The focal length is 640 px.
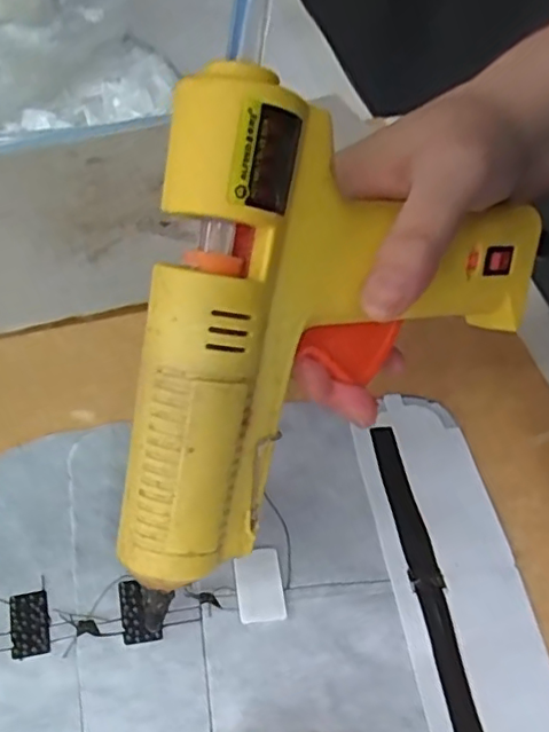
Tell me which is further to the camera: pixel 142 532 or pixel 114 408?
pixel 114 408

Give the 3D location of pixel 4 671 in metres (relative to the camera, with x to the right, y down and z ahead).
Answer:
(-0.109, 0.122, 0.226)

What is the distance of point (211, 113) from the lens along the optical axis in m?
0.202

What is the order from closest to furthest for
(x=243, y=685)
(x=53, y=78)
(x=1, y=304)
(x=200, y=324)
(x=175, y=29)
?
(x=200, y=324), (x=243, y=685), (x=1, y=304), (x=53, y=78), (x=175, y=29)

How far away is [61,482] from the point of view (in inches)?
11.54

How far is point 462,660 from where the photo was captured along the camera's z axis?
0.241 m

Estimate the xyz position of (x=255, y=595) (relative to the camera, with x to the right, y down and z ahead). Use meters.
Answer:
(-0.008, 0.094, 0.250)

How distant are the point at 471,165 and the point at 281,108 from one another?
0.074 m

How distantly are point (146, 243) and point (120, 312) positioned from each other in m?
0.065

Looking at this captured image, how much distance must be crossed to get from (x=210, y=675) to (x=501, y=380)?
0.212 metres

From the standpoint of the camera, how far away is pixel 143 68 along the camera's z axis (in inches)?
24.86

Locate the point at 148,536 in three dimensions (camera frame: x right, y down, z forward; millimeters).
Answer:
(-44, 60, 213)

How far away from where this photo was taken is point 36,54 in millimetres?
581

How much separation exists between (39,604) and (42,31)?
49.6 centimetres

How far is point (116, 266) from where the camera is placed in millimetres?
401

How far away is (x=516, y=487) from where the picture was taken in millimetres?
305

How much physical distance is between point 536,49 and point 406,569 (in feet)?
0.732

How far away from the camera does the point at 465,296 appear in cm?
27.8

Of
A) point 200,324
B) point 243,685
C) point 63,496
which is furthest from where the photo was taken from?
point 63,496

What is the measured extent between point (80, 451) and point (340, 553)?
0.132 metres

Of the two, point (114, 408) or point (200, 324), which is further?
point (114, 408)

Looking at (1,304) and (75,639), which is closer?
(75,639)

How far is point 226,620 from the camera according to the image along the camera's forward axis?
0.245 meters
